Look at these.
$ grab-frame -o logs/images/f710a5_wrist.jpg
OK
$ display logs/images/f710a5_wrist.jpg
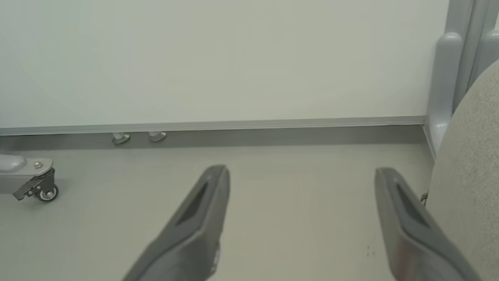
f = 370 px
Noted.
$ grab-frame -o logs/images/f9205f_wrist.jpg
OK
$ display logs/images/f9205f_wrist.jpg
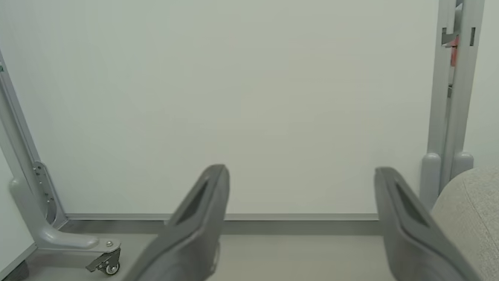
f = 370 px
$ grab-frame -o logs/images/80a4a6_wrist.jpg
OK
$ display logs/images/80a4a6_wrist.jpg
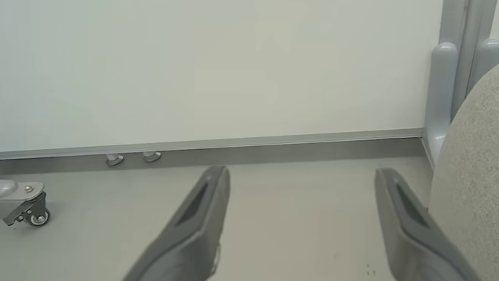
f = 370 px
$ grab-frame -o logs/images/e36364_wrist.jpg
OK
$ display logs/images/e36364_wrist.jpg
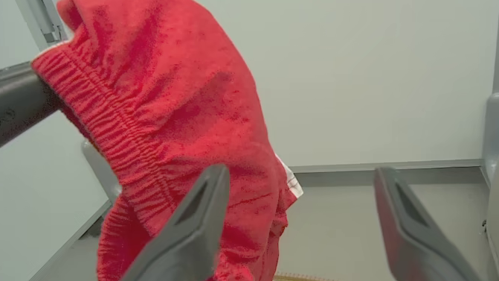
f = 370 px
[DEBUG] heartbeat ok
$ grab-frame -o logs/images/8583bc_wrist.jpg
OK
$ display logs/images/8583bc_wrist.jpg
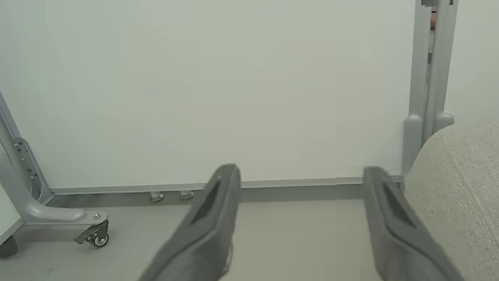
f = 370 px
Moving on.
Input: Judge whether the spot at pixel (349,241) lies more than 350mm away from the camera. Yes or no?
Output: Yes.
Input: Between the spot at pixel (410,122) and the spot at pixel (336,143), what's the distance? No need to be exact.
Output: 169mm.
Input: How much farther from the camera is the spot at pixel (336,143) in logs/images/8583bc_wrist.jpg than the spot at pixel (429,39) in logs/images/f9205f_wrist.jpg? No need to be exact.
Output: 158mm.
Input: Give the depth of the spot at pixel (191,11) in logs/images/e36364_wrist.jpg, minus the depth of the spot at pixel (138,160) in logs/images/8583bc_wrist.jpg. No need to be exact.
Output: -749mm.
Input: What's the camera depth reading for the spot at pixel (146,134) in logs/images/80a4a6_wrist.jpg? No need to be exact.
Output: 737mm.
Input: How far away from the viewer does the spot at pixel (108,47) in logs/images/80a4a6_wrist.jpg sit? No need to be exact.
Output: 639mm.
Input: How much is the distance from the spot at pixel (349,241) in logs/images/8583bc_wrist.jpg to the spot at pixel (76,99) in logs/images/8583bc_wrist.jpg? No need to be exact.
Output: 702mm.
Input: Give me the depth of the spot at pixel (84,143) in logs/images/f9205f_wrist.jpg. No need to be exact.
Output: 929mm.
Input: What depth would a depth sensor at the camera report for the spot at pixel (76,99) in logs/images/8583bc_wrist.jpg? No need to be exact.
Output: 890mm.
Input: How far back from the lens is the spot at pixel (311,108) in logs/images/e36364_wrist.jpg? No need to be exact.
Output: 826mm.
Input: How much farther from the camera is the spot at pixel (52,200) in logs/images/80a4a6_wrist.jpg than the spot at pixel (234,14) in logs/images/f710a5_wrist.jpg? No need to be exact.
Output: 201mm.
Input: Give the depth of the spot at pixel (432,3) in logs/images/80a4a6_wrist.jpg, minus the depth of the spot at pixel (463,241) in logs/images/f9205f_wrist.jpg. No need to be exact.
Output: 104mm.
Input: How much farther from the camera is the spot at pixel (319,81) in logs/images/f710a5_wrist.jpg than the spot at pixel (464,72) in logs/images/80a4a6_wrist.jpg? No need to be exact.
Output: 95mm.
